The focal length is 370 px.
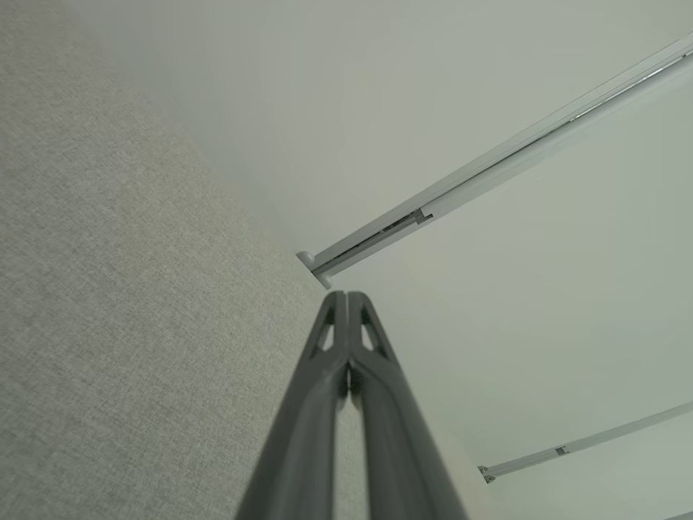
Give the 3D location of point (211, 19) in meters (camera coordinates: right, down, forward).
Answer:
(-0.204, -0.363, 0.537)

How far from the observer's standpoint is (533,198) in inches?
25.37

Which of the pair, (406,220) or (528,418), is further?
(528,418)

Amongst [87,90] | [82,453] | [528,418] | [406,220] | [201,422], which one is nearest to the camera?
[82,453]

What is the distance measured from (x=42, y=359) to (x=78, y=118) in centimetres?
16.9

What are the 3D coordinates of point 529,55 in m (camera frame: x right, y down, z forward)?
(0.270, -0.302, 0.519)

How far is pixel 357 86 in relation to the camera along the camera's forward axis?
1.875 ft

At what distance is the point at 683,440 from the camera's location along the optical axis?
36.42 inches

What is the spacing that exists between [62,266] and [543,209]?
27.32 inches

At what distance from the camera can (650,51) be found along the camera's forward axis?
49.1 centimetres

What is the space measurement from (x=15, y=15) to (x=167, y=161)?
0.438 feet

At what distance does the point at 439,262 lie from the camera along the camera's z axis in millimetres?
748

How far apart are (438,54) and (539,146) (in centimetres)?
21.6

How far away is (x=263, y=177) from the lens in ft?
2.177

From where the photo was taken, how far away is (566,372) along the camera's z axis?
33.76 inches

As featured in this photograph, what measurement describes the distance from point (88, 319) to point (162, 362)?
0.042 metres

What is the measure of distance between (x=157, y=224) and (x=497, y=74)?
1.734 feet

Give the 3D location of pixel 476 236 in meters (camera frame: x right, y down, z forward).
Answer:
(0.251, -0.044, 0.704)

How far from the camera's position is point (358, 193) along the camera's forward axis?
0.673 meters

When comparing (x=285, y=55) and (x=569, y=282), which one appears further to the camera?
(x=569, y=282)

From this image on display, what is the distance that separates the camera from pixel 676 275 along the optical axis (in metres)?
0.687

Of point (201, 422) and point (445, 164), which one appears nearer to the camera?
point (201, 422)

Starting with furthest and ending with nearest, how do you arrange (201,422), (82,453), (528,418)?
(528,418) → (201,422) → (82,453)
